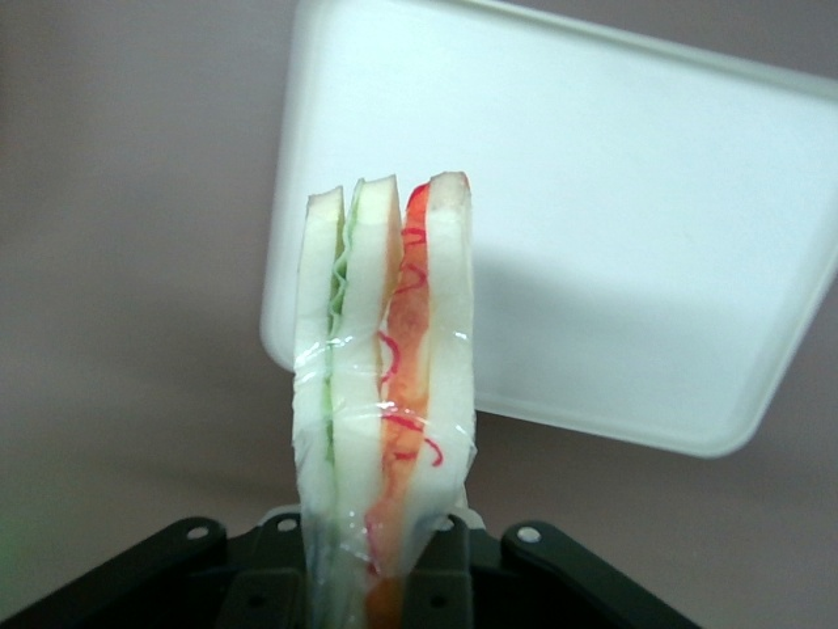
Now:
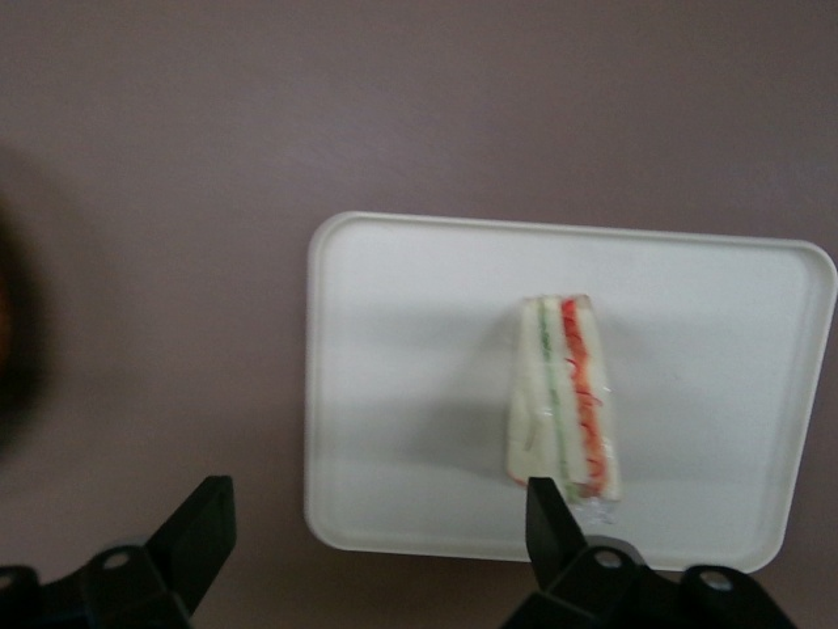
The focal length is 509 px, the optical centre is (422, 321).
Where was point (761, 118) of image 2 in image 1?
out of view
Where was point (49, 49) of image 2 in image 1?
out of view
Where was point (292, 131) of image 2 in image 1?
out of view
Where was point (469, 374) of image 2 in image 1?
hidden
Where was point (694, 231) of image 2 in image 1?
[744, 67]
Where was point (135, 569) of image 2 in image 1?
on the gripper
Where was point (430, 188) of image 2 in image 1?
out of view
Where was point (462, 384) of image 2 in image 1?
hidden
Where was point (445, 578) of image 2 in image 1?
hidden
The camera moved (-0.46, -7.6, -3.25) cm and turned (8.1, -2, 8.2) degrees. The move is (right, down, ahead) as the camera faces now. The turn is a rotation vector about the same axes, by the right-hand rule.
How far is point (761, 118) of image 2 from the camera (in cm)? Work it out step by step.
Same point in image 1: out of view, so can't triangulate
Depth by eye ≈ 34.6 cm
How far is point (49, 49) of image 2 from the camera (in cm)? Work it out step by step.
Same point in image 1: out of view, so can't triangulate
Depth by eye ≈ 35.0 cm
